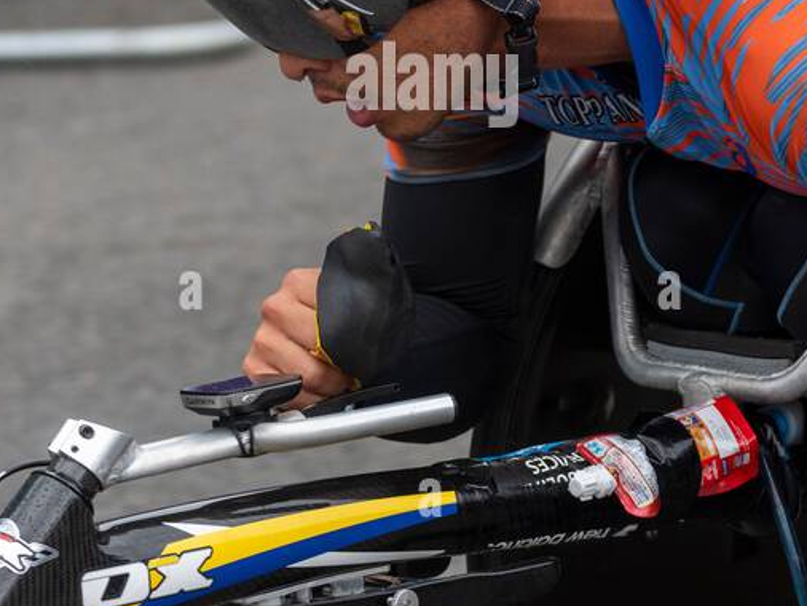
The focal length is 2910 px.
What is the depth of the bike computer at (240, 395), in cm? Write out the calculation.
Edges: (183, 407), (302, 386)
Physical size ≈ 11.8 cm
Size in pixels = sqrt((302 - 183)^2 + (407 - 386)^2) = 121 px
Depth = focal length * physical size / size in pixels = 2910 * 11.8 / 121 = 283.8 cm
